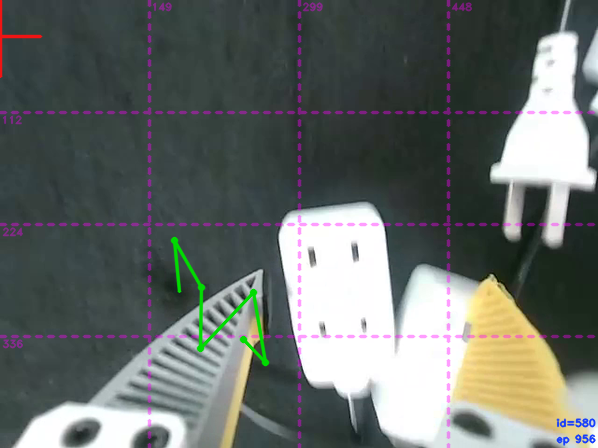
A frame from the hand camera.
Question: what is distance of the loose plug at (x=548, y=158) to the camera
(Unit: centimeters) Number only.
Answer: 10.4

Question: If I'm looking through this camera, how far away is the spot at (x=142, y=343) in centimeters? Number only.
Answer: 14.6

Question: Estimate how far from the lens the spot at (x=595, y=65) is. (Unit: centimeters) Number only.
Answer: 10.6

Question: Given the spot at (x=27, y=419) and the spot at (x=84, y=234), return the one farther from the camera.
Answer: spot at (x=27, y=419)

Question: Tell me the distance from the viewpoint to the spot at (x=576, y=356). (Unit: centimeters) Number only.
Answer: 13.7

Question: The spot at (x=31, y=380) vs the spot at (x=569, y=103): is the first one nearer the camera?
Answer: No

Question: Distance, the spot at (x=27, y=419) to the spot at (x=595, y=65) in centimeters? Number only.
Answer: 21.6

